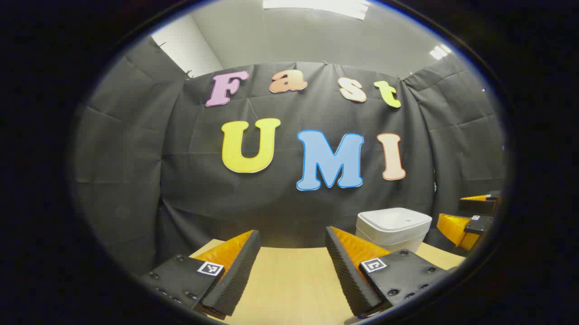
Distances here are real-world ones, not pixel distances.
Question: Say how far the spot at (x=307, y=160) is from the spot at (x=198, y=95). Reply in plain English.
Answer: I get 0.601m.

Question: Depth comparison between the spot at (x=172, y=198) and the spot at (x=222, y=252): which is farther? Reply in plain English.
Answer: The more distant is the spot at (x=172, y=198).

Question: Estimate the true distance between the spot at (x=355, y=162) and the spot at (x=172, y=198). Reply in plain English.
Answer: I get 0.772m.

Question: The spot at (x=247, y=171) is how far from the spot at (x=318, y=118)? Reply in plain English.
Answer: I get 0.320m.

Question: Let me know the depth of the spot at (x=247, y=171). Reply in plain English.
Answer: 0.472m.

Question: Tell me the distance from the camera to the spot at (x=355, y=162). Reply in plain English.
Answer: About 0.462m.

Question: In this picture, how far from the camera is the spot at (x=307, y=160)? Reply in plain English.
Answer: Roughly 0.465m from the viewpoint.

